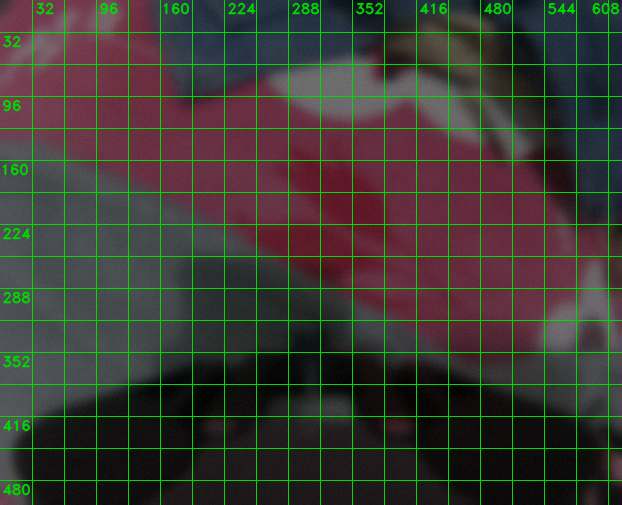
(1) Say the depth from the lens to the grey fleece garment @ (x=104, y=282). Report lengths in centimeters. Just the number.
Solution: 14.6
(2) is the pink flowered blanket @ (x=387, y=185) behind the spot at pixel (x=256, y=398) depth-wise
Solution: yes
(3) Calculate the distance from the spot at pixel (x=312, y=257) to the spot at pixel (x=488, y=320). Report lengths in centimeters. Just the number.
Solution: 14.4
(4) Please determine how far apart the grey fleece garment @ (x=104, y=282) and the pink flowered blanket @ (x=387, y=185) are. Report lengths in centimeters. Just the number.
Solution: 18.3
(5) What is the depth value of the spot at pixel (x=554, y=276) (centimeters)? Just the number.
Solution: 20.8
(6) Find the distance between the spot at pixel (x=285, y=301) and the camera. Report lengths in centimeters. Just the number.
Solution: 15.3
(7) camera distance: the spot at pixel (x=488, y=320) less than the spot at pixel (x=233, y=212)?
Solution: no
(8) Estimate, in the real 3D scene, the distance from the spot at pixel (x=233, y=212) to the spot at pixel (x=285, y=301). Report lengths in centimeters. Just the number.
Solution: 5.9
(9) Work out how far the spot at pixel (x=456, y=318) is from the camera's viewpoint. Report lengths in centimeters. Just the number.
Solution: 19.0
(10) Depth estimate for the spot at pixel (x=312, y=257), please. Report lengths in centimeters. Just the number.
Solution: 17.4
